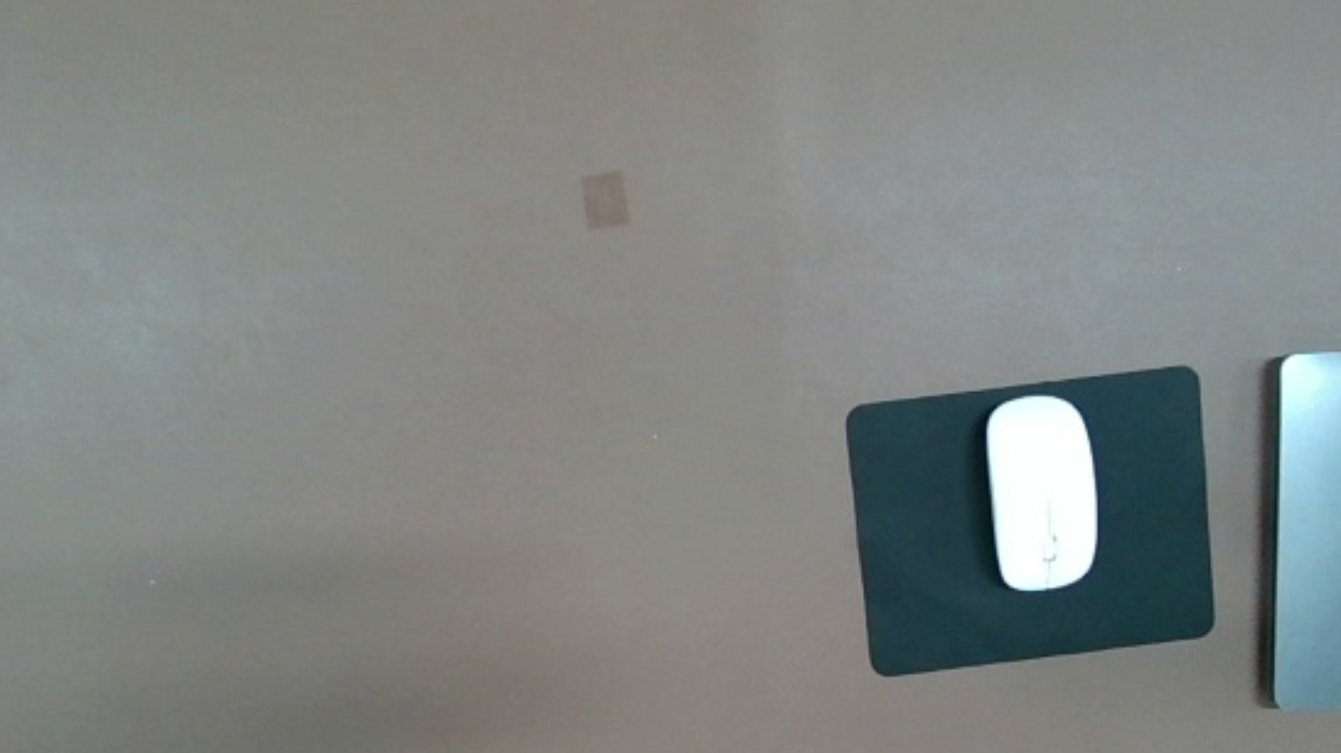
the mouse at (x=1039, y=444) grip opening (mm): 60
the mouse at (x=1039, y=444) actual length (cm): 11.2
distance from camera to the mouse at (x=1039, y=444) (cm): 54.6
